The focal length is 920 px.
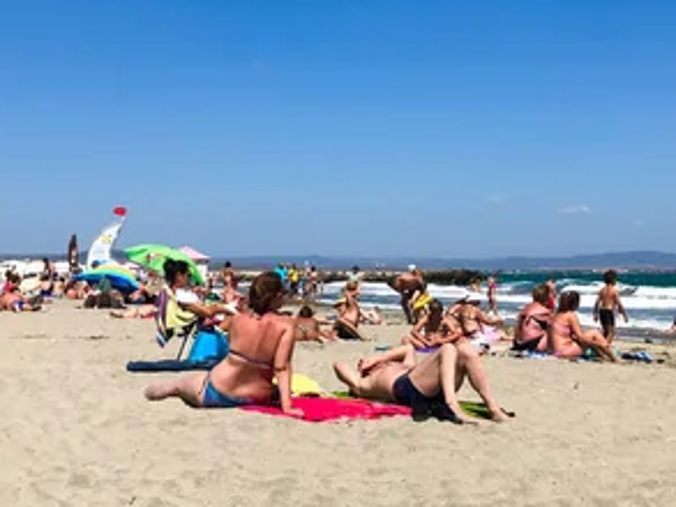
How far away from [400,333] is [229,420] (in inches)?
459

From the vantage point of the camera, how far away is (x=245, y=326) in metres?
7.07

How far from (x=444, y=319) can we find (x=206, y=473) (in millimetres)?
3357

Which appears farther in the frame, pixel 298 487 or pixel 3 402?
pixel 3 402

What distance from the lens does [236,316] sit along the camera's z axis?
23.4 feet

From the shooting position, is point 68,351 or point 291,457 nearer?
point 291,457

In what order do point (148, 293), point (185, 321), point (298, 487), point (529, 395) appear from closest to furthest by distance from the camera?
point (298, 487) < point (529, 395) < point (185, 321) < point (148, 293)

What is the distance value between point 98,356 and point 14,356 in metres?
0.99

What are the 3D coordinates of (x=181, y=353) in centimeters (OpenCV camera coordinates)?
(-171, 108, 1013)

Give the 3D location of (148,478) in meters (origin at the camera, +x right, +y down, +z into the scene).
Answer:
(-1.03, 1.22, 5.11)

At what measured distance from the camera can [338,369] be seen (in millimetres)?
8124

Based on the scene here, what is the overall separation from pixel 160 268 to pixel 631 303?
1204 inches

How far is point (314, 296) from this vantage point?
47.4 metres

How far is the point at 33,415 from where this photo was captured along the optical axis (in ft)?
21.6

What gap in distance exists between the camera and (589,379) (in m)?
10.6

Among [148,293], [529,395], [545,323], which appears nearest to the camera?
[529,395]

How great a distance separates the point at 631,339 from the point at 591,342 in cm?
788

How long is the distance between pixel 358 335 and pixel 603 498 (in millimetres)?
10650

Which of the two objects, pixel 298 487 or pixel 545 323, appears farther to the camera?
pixel 545 323

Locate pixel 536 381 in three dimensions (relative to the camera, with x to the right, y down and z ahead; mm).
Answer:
(2167, 1389, 10161)

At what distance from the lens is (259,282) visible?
6752 millimetres

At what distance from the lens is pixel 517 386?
9.67 meters

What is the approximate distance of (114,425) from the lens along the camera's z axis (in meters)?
6.39
